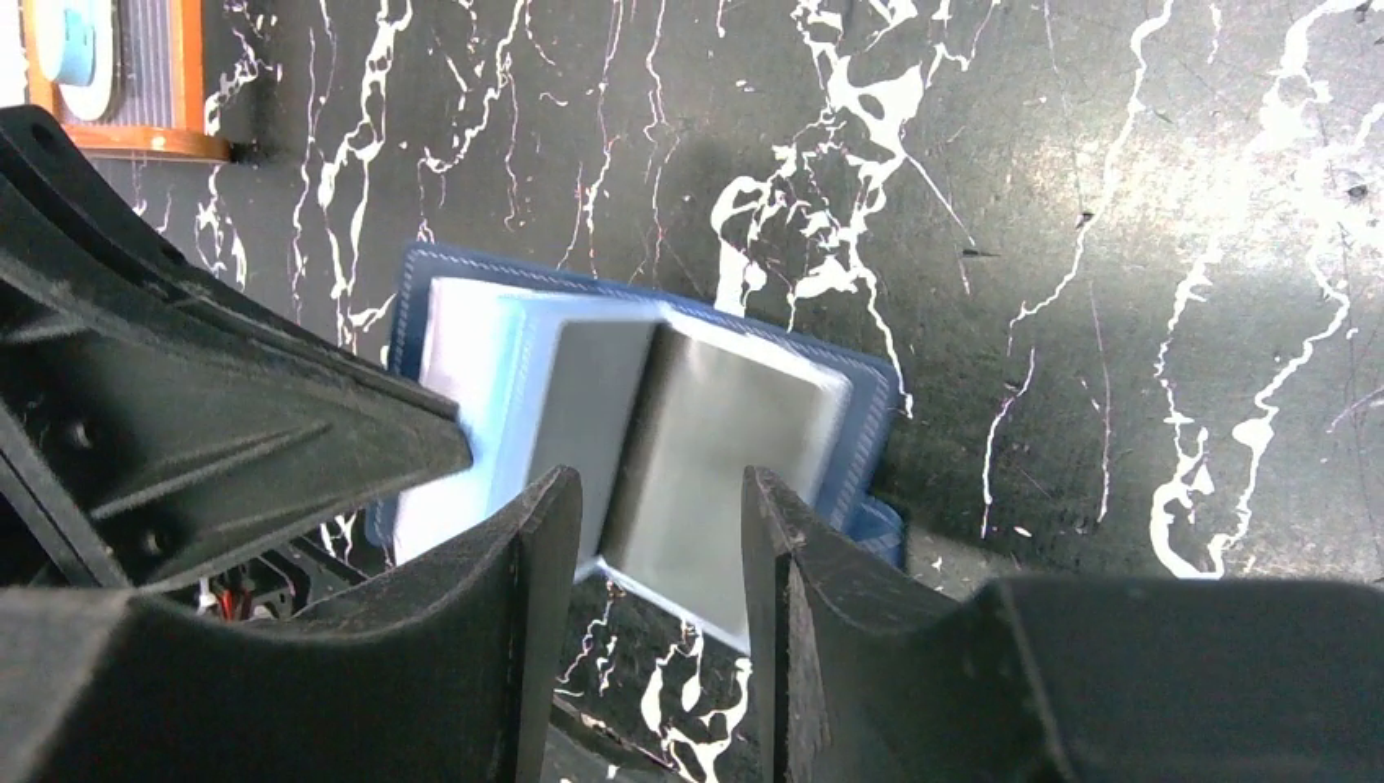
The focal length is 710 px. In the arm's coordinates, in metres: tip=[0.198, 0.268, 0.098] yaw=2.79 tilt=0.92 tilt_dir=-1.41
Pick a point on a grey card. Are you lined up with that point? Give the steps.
Grey card: pixel (718, 457)
Where the gripper would land if lowered vertically: (790, 437)
Error right in the image: about -0.023 m
Error up in the image: about -0.009 m
Image right, in the arm's axes = (cos(yaw), sin(yaw)) = (cos(2.79), sin(2.79)) = (-0.939, 0.344)
Image up, in the arm's axes = (-sin(yaw), cos(yaw)) = (-0.344, -0.939)
Move = error right * image right + error up * image up = -0.023 * (-0.939, 0.344) + (-0.009) * (-0.344, -0.939) = (0.025, 0.001) m
Target = tip + move = (0.198, 0.268) + (0.025, 0.001) = (0.223, 0.269) m
Length of the move = sqrt(0.025^2 + 0.001^2) = 0.025 m
Lined up (within 0.02 m)? 0.025 >= 0.02, so no
